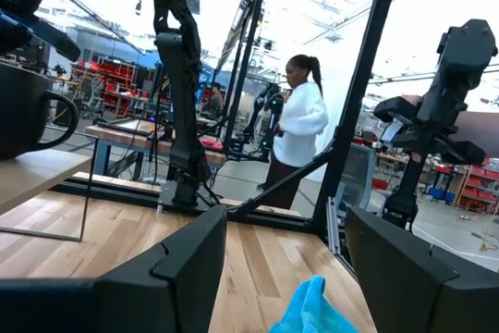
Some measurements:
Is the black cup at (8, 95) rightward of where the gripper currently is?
No
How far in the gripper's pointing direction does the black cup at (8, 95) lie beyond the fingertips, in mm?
Something like 245 mm.
